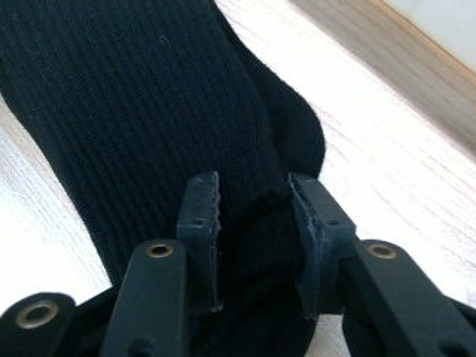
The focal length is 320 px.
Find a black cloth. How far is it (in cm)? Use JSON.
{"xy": [149, 104], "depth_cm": 9.7}
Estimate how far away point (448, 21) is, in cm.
10.9
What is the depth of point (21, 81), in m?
0.092
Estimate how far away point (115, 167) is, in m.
0.096
